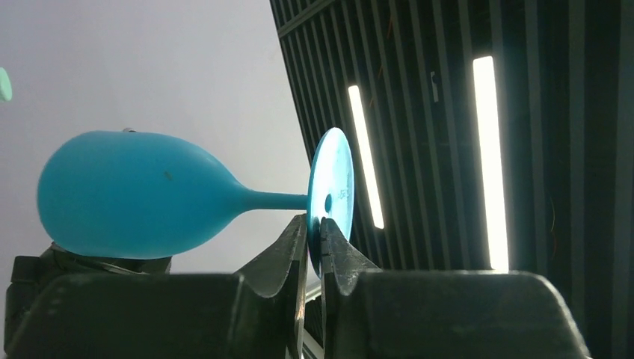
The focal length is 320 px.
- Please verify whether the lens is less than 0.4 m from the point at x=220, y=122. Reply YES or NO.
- NO.
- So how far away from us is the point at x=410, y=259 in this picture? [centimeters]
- 257.9 cm.
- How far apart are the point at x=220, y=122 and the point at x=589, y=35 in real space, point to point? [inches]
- roughly 54.1 in
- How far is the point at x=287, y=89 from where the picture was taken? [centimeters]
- 91.3 cm or so.
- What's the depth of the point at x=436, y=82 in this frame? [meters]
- The point at x=436, y=82 sits about 1.874 m away.
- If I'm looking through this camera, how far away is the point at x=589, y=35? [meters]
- About 1.194 m.
